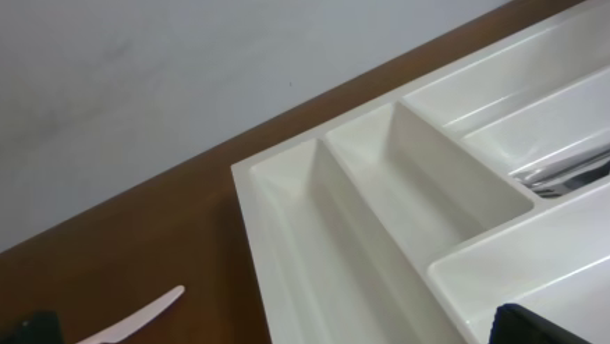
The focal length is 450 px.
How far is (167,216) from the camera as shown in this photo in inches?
20.16

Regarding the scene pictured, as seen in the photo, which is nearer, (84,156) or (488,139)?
(488,139)

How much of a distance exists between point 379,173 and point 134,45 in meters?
0.341

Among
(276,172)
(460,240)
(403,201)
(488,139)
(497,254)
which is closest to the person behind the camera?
(497,254)

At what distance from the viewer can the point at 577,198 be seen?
270 millimetres

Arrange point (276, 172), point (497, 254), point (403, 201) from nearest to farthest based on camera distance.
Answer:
point (497, 254) < point (403, 201) < point (276, 172)

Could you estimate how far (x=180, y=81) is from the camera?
0.579 meters

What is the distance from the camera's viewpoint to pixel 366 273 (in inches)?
13.40

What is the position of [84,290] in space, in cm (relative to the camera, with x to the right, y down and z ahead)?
(-22.7, 12.1, 45.0)

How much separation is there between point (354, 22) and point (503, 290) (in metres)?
0.435

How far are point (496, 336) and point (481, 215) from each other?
0.836ft

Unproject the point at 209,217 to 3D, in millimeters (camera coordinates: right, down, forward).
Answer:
(-103, 49, 480)

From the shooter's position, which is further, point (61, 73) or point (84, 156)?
point (84, 156)

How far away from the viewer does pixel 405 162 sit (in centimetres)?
43.7

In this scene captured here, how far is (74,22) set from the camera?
51.9cm

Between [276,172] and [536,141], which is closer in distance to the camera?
[536,141]

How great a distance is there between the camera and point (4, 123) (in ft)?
1.767

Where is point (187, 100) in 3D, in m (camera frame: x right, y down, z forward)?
(-0.156, -0.094, 0.591)

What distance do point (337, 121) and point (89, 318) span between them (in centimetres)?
29.9

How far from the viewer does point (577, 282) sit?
0.914 ft

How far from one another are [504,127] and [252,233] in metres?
0.212

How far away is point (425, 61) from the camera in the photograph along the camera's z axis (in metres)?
0.601

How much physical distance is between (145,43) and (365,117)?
0.983ft
